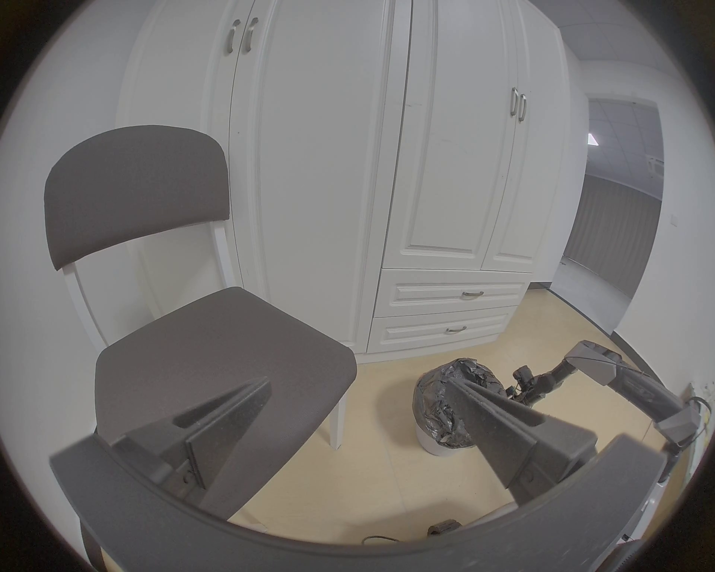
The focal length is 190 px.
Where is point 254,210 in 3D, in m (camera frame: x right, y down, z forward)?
(-0.248, -0.185, 0.414)

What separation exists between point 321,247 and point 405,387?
61.2 centimetres

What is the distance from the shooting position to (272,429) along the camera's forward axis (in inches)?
6.73

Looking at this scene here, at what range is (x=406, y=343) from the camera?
29.92 inches

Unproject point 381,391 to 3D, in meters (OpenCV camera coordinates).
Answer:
(0.090, 0.398, 0.677)

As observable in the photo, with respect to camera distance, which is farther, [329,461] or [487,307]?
[487,307]

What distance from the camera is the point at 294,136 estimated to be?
350 millimetres

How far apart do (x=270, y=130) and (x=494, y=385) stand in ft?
2.830

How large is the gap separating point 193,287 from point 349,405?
2.100 ft

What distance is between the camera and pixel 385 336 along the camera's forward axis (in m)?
0.714

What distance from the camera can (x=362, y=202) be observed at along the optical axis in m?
0.458

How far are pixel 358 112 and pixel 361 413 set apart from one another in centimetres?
87.0

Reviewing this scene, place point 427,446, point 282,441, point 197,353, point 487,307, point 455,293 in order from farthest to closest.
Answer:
point 487,307 > point 455,293 > point 427,446 > point 197,353 > point 282,441

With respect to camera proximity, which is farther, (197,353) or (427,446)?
(427,446)

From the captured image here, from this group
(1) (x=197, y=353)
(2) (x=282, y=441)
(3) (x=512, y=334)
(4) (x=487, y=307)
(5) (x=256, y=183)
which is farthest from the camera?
(3) (x=512, y=334)

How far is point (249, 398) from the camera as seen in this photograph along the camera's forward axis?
0.070 metres

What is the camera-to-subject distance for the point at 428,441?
45.6 cm

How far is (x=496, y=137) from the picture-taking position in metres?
0.408

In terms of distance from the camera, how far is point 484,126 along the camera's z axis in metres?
0.390

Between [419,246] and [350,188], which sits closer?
[350,188]

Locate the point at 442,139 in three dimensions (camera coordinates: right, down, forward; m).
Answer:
(0.224, -0.386, 0.402)

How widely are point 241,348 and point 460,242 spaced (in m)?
0.642

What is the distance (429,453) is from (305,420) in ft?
1.812
